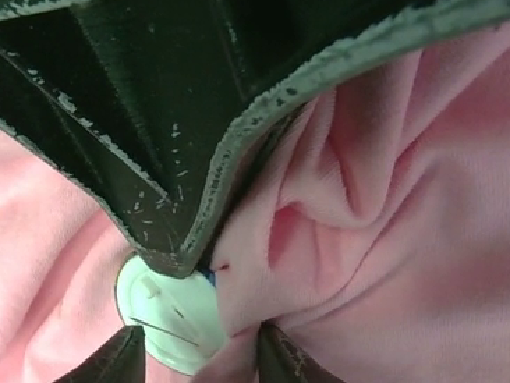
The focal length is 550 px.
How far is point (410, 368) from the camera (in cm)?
13.3
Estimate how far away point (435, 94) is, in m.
0.094
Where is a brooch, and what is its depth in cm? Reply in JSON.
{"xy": [169, 326], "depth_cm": 15.0}
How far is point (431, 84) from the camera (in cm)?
9.3
